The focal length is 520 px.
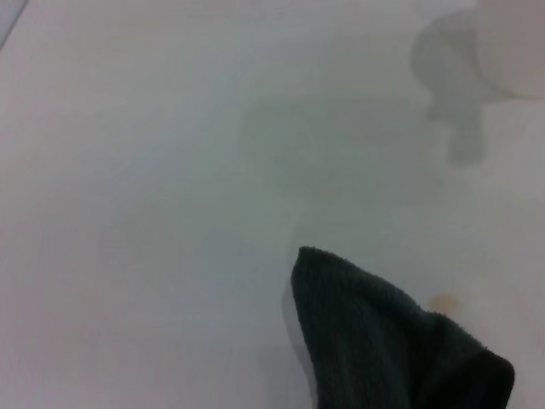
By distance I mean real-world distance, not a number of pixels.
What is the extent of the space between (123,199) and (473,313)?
7.21 inches

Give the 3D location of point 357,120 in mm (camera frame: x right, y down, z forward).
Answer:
(48, -46, 278)

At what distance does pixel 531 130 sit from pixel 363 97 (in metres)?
0.085

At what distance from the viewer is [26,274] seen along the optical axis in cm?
27.2

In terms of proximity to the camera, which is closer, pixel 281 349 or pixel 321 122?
pixel 281 349

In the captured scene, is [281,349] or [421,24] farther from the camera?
[421,24]

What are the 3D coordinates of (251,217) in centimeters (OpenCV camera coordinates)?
(-0.8, 0.6, 26.1)

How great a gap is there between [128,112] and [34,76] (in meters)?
0.083

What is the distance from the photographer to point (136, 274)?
0.259 meters

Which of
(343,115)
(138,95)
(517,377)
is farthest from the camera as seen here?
(138,95)

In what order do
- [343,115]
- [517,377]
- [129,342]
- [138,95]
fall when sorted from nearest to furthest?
1. [517,377]
2. [129,342]
3. [343,115]
4. [138,95]

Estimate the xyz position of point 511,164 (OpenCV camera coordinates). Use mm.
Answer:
(115, -20, 247)

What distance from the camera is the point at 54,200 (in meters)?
0.292

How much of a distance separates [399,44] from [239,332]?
18.5 centimetres

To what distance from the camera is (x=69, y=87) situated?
0.336 meters

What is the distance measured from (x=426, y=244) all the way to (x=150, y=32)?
9.00 inches

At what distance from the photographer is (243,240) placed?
0.256 m

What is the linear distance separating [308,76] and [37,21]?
0.696 feet

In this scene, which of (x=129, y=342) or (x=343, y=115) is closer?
(x=129, y=342)

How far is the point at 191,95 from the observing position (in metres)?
0.311

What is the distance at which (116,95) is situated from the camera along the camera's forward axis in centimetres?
32.4

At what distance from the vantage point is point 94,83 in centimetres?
33.3

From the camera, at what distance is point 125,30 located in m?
0.353
